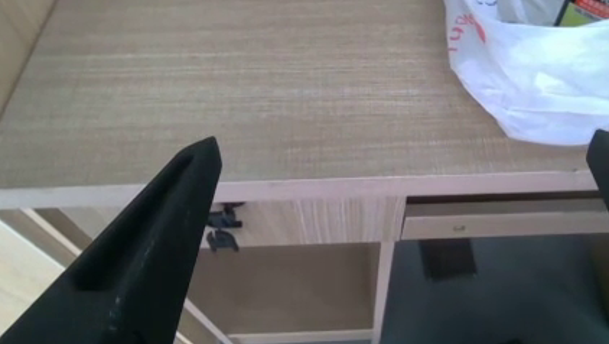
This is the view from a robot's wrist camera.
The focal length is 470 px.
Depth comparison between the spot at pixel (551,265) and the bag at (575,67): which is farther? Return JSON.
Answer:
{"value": "spot at pixel (551,265)"}
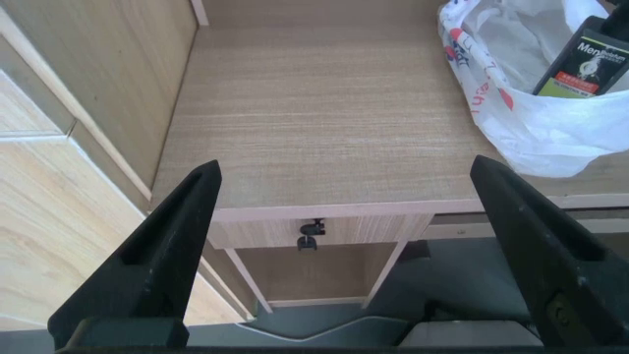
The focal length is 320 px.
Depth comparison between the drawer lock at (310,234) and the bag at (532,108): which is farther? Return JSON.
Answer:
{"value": "drawer lock"}
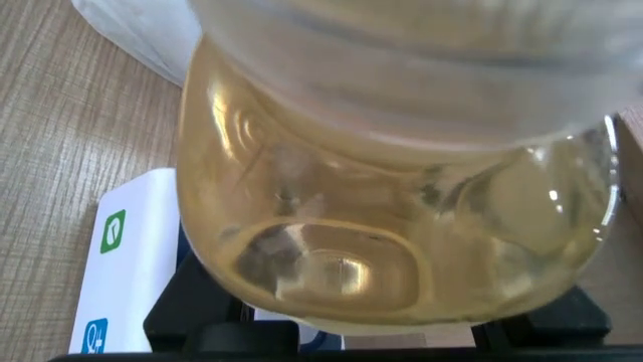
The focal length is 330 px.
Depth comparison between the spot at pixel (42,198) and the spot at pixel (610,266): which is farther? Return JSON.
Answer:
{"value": "spot at pixel (610,266)"}
